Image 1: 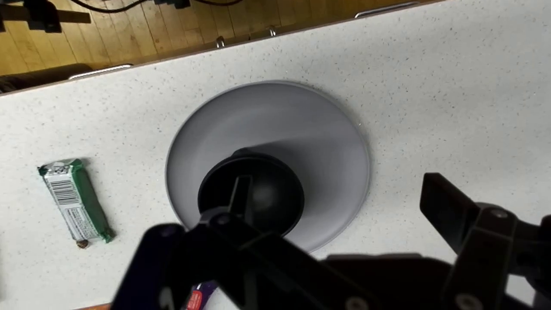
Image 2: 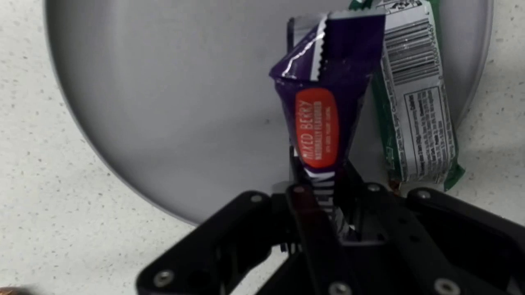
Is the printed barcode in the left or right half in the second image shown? right
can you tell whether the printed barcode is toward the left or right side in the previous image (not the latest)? left
